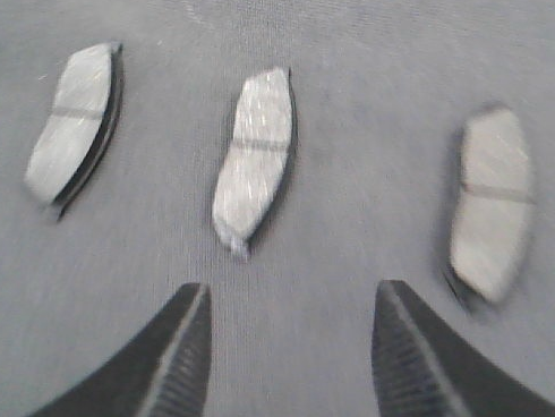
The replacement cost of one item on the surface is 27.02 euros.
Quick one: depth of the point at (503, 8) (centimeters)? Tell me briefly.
Close to 31.9 cm.

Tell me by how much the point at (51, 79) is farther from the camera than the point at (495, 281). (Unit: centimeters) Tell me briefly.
That's about 8.7 cm.

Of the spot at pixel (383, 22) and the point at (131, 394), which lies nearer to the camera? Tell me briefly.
the point at (131, 394)

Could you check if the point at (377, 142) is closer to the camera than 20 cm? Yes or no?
No

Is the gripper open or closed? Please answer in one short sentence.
The gripper is open.

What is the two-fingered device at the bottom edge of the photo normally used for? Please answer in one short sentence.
It is normally used for grasping and picking up objects.

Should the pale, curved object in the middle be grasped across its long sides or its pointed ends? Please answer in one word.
Sides

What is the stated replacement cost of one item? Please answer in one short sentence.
The stated replacement cost is 27.02 euros.

